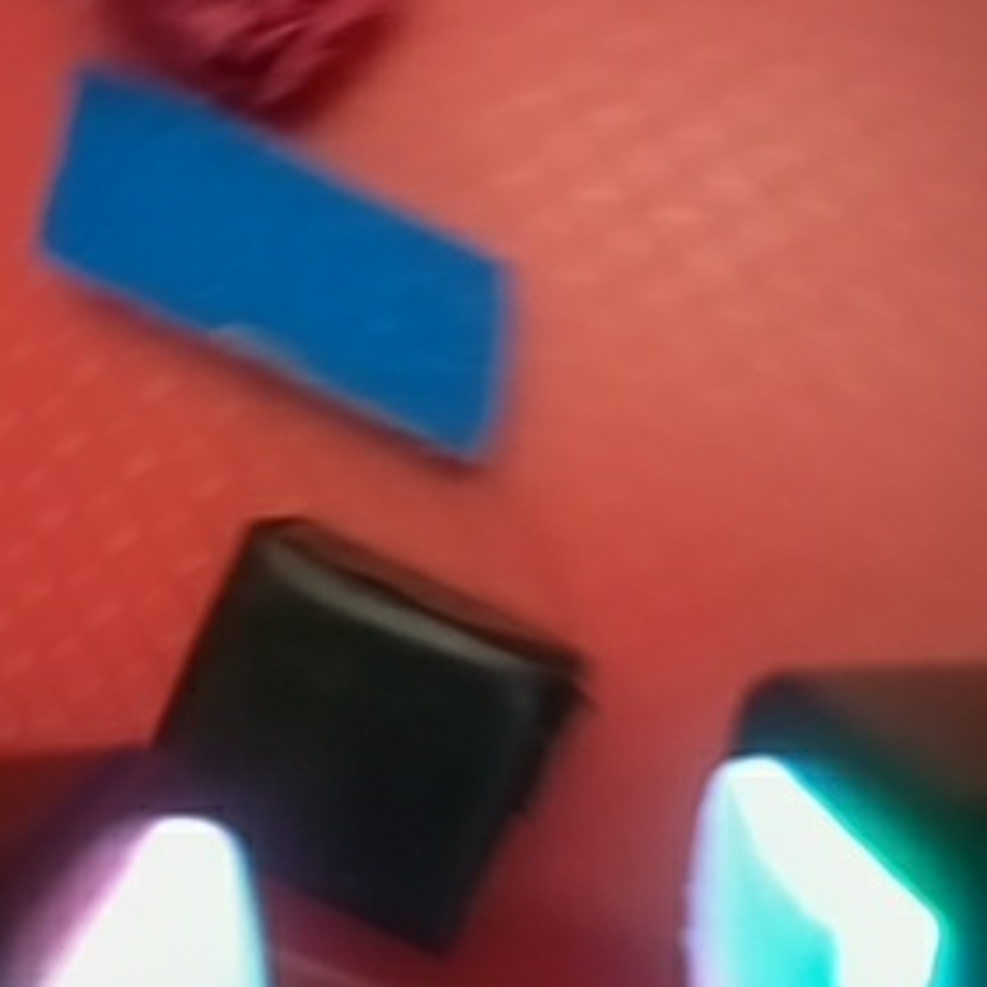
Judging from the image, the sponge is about 6.5 centimeters long.
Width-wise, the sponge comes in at 2.4 centimeters.
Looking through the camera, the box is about 14.3 centimeters away.
